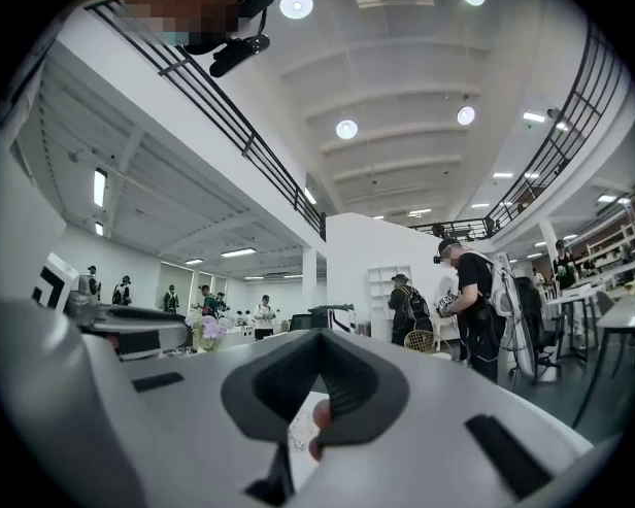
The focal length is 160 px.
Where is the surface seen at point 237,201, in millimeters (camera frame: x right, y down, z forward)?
(-1357, -891, 2404)

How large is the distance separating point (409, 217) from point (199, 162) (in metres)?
10.078

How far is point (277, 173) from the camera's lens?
2.939m

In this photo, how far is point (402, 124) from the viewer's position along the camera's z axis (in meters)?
4.057

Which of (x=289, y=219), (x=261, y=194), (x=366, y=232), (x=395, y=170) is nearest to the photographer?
(x=261, y=194)

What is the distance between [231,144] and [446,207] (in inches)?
409.75

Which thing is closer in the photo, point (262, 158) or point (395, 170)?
point (262, 158)

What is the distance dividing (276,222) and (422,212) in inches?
354.36

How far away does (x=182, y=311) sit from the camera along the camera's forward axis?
17.899ft

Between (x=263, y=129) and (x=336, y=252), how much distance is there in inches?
141.01

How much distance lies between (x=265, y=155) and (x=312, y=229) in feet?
6.733

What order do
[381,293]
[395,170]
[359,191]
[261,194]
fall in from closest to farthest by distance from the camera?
[261,194] → [381,293] → [395,170] → [359,191]

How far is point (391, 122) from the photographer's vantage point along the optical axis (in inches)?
160.40

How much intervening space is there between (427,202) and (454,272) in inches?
243.77

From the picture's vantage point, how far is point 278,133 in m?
3.235

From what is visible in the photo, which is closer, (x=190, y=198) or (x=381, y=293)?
(x=190, y=198)

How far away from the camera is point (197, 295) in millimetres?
5968

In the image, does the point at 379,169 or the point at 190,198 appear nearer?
the point at 190,198

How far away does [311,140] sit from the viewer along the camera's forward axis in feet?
15.453

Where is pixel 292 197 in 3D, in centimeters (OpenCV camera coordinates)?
(-58.5, -131.1, 345.1)

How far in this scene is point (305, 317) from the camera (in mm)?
1944

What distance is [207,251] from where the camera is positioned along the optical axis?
4.581 m

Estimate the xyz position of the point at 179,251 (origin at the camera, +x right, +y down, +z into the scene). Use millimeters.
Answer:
(-4931, -66, 4533)
